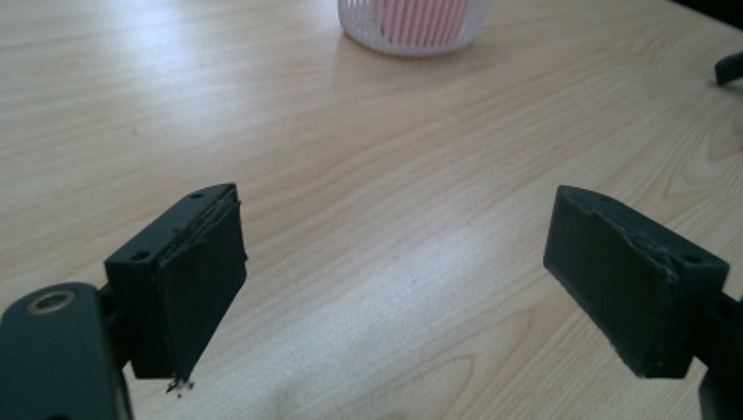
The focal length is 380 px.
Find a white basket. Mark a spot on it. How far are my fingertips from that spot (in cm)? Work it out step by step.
Where the fingertips would meet: at (388, 193), depth ≈ 10.8 cm
White basket: at (414, 28), depth ≈ 28.8 cm
Forward = object depth − fingertip depth = 28.8 − 10.8 = 18.0 cm
Right of the fingertips ≈ 2.8 cm
Down from the fingertips ≈ -13.4 cm
Straight-line distance = √(forward² + right² + down²) = √(18.0² + 2.8² + (-13.4)²) = 22.6 cm
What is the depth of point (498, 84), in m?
0.304
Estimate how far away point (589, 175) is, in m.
0.247
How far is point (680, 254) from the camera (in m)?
0.068
